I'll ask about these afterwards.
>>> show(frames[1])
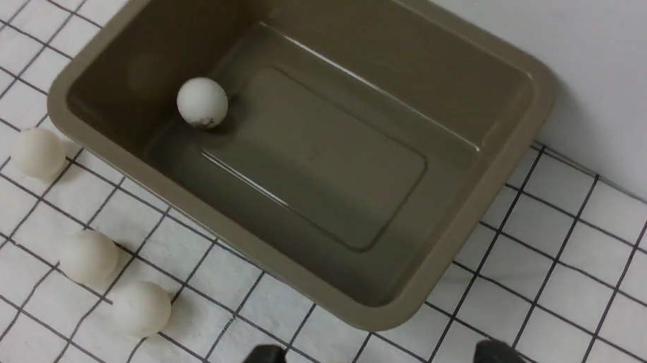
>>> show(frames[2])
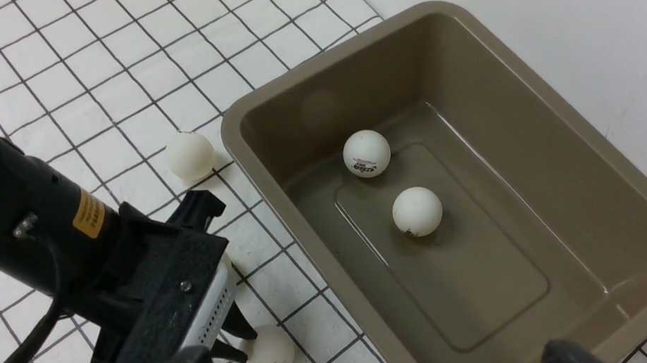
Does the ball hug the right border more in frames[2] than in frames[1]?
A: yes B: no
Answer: A
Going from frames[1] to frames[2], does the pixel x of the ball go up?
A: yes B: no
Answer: A
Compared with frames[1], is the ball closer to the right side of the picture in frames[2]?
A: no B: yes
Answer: B
